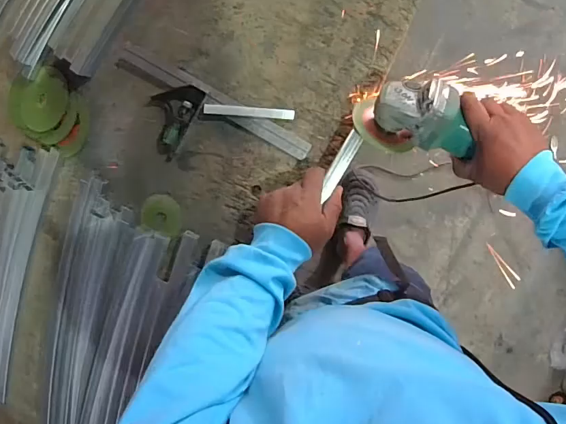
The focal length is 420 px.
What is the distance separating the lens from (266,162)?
0.560 meters

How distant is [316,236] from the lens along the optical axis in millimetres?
500

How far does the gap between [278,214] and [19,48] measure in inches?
19.00

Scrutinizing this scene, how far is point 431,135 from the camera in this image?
0.443m

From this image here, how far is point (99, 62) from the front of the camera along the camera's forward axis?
0.557m

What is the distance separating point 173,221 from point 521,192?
17.49 inches

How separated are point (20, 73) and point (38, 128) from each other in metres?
0.105

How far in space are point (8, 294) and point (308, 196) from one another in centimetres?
53.5

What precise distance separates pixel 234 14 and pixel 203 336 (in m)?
0.419

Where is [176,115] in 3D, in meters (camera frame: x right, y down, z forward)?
(-0.148, -0.130, 0.554)

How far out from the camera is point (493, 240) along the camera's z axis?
1.226 meters

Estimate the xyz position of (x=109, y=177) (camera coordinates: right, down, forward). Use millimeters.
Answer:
(-255, -46, 579)

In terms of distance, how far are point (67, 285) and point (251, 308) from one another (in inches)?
13.73

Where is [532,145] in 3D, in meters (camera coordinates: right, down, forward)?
(0.270, -0.068, 0.393)

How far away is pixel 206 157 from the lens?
1.853 ft

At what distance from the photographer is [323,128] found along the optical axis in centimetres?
54.8

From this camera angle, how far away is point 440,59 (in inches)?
46.28

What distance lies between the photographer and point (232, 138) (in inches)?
21.99

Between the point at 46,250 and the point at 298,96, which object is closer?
the point at 298,96
